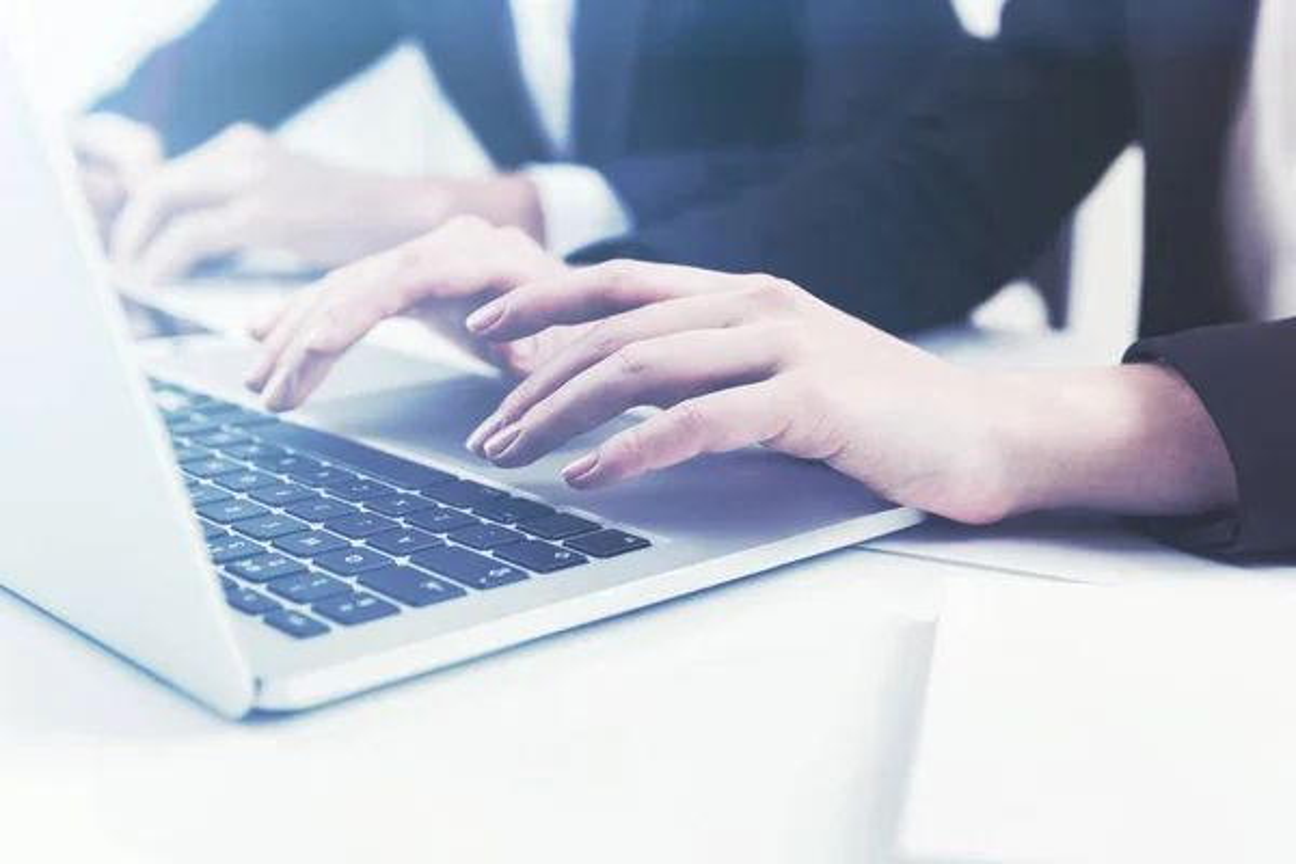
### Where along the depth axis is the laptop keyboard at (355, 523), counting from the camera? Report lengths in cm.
About 62.3 cm from the camera.

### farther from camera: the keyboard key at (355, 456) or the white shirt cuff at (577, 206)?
I'd go with the white shirt cuff.

